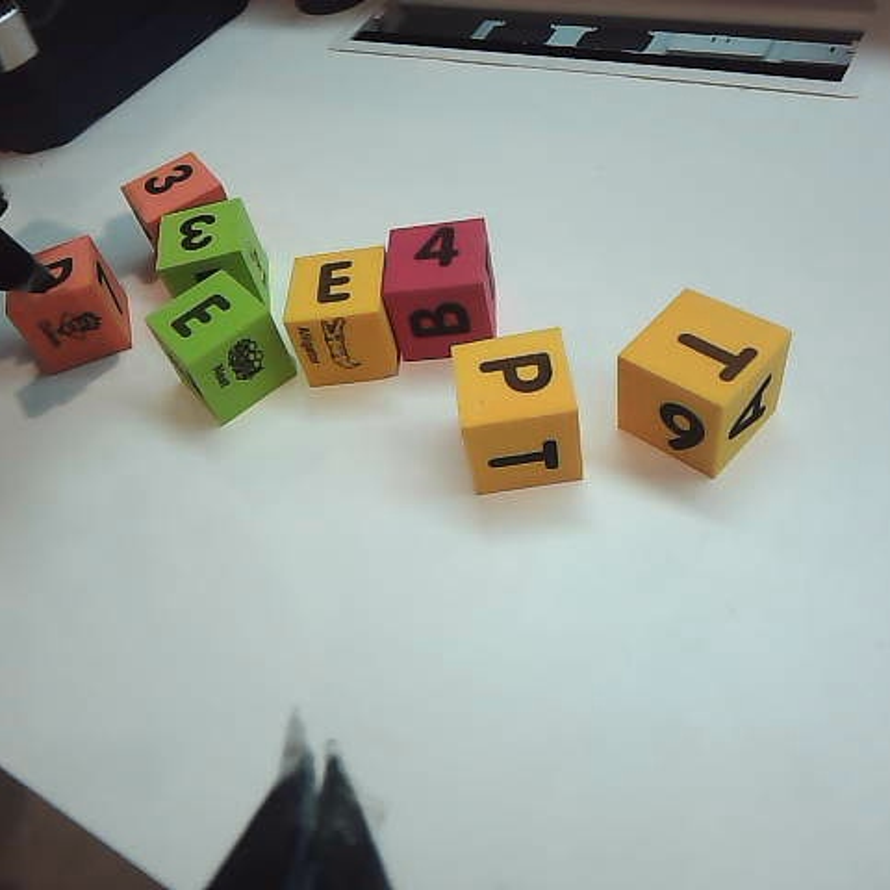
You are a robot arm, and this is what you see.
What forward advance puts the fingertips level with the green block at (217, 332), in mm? Approximately 331 millimetres.
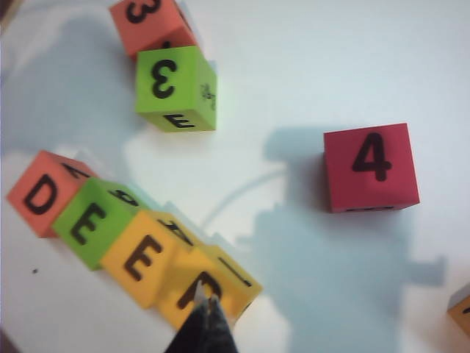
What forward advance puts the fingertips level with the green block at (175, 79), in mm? Approximately 190 millimetres.
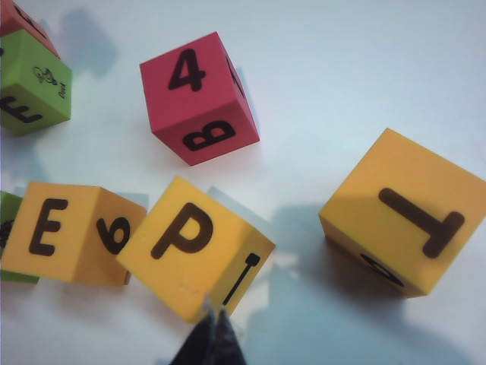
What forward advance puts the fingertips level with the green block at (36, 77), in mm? Approximately 189 millimetres.
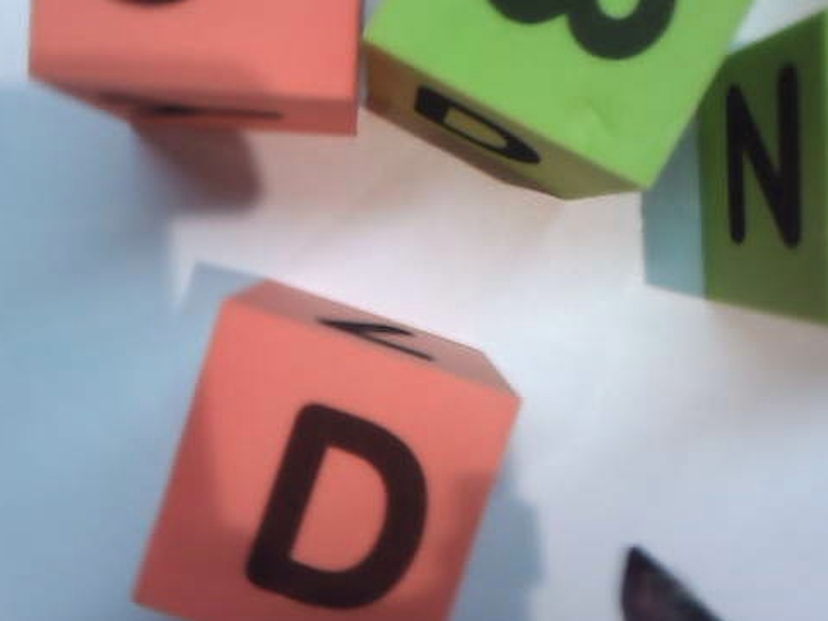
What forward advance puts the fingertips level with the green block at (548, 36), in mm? Approximately 56 millimetres.
